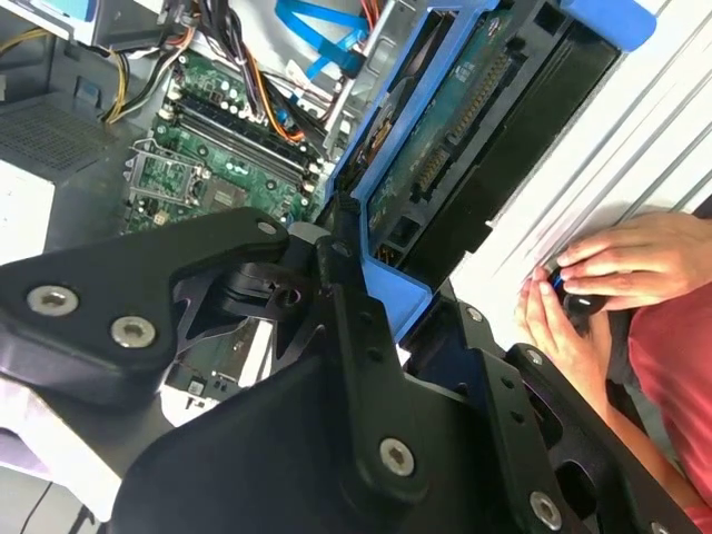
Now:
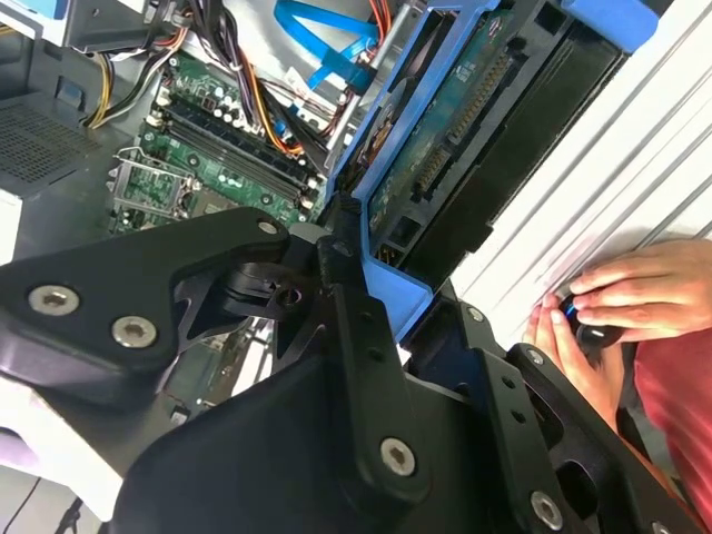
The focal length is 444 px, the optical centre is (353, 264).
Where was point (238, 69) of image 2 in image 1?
[243, 63]
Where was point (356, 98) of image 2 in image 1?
[350, 83]
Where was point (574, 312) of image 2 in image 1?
[561, 282]
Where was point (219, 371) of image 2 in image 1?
[231, 346]
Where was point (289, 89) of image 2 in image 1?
[290, 80]
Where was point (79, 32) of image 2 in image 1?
[104, 33]
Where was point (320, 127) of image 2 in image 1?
[319, 115]
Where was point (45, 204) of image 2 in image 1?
[72, 190]
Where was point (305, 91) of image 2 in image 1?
[304, 82]
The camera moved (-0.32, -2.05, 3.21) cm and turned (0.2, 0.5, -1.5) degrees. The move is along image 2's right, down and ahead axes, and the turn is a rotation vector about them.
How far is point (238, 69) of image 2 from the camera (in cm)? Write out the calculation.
Same point in image 1: (243, 63)
Lens distortion: small
Without the rotation = (243, 63) rotated by (-0.2, -0.5, 1.5) degrees = (244, 62)
Parallax in y = 62 - 69 = -7 px, too small to triangulate
Estimated depth ≈ 31.2 cm
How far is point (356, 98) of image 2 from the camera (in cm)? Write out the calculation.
Same point in image 1: (350, 83)
Lens distortion: small
Without the rotation = (350, 83) rotated by (-0.2, -0.5, 1.5) degrees = (351, 85)
Parallax in y = 85 - 98 = -13 px
Pixels from centre = 85 - 264 = -179 px
Depth = (focal length × move down - pixels from centre × move ahead) / parallax = (444 × (-2.05) - (-179) × 3.21) / (-13) = (-910.2 - (-574.59)) / (-13) = -335.61 / (-13) = 25.8 cm
